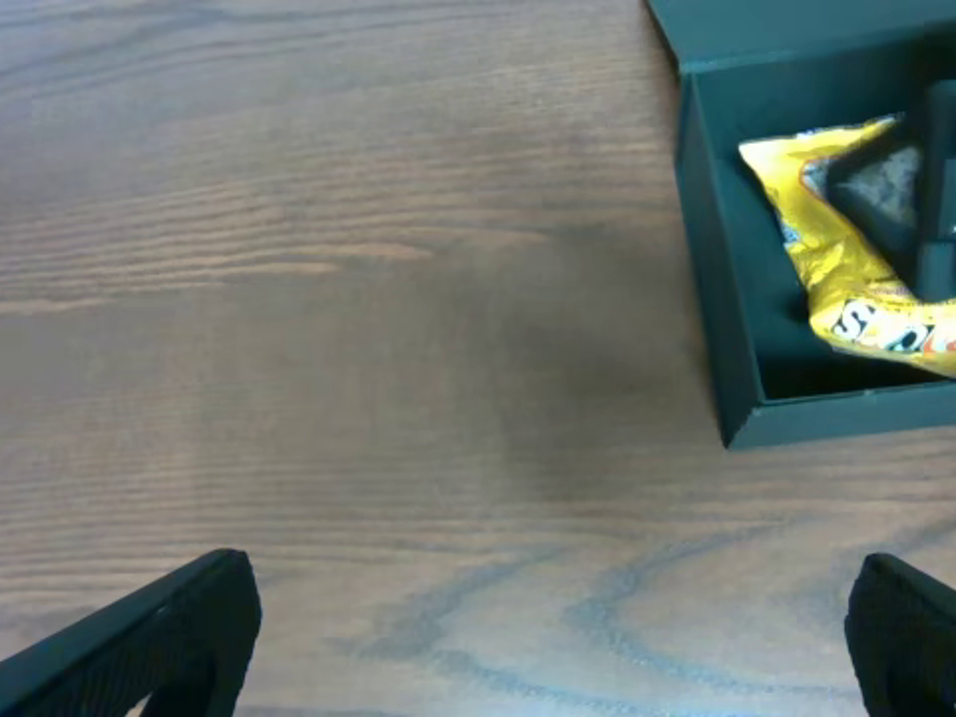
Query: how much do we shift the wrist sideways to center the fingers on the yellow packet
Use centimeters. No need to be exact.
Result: right 18 cm
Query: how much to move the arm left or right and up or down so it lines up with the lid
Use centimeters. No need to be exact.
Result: right 11 cm and up 8 cm
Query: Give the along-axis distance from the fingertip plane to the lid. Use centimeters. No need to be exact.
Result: approximately 40 cm
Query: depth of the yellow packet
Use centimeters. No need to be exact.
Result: approximately 29 cm
